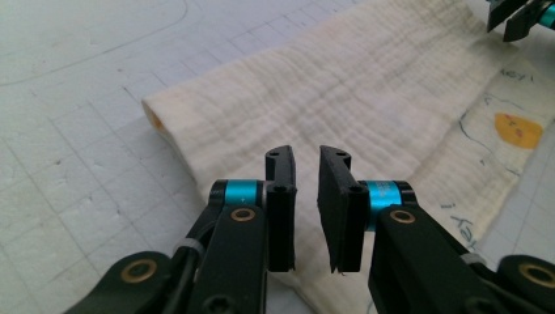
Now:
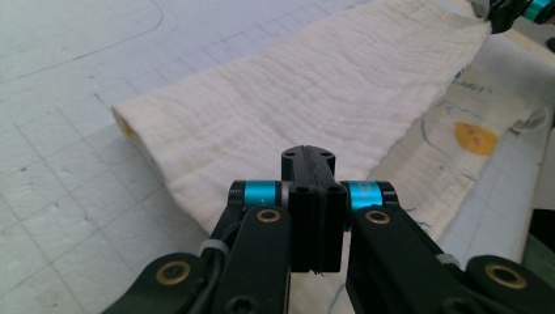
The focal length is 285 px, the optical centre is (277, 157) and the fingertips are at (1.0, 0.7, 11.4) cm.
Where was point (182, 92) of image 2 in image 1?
[210, 85]
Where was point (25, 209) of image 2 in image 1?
[61, 202]
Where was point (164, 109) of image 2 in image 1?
[192, 103]
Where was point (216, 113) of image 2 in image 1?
[244, 109]
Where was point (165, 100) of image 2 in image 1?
[193, 92]
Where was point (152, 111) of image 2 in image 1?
[180, 105]
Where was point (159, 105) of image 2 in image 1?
[187, 99]
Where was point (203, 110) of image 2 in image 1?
[231, 106]
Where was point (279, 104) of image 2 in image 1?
[306, 102]
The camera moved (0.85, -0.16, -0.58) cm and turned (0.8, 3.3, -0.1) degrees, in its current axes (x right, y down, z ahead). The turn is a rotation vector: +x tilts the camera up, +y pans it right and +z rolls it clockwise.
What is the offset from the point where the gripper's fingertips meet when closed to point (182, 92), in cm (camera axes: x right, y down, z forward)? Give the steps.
Same point in image 1: (210, 85)
Lens distortion: small
With the camera's turn undone = (210, 85) rotated by (-0.8, -3.3, 0.1) degrees = (193, 88)
Disparity in x = 193 - 182 = 11 px
Pixels from centre = 193 - 277 = -84 px
Depth = (focal length × move right - pixels from centre × move ahead) / disparity = (285 × 0.85 - (-84) × (-0.58)) / 11 = (242.25 - 48.72) / 11 = 193.53 / 11 = 17.6 cm
Right of the camera = (x - centre x) × depth / focal length = (182 - 277) × 17.6 / 285 = -5.9 cm
Down from the camera = (y - centre y) × depth / focal length = (92 - 157) × 17.6 / 285 = -4.0 cm
Offset = (right, down, depth) - fingertips = (-5.9, -4.0, 17.6) - (1.0, 0.7, 11.4) = (-6.9, -4.7, 6.2) cm
If I closed now, would that point be between the fingertips? no
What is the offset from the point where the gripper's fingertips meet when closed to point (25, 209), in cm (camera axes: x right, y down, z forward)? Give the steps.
Same point in image 1: (61, 202)
Lens distortion: small
With the camera's turn undone = (61, 202) rotated by (-0.8, -3.3, 0.1) degrees = (33, 208)
Disparity in x = 33 - 25 = 8 px, too small to triangulate
Estimated depth ≈ 12.4 cm
Right of the camera = (x - centre x) × depth / focal length = (25 - 277) × 12.4 / 285 = -11.0 cm
Down from the camera = (y - centre y) × depth / focal length = (209 - 157) × 12.4 / 285 = 2.3 cm
Offset = (right, down, depth) - fingertips = (-11.0, 2.3, 12.4) - (1.0, 0.7, 11.4) = (-12.0, 1.6, 1.0) cm
If I closed now, would that point be between the fingertips? no
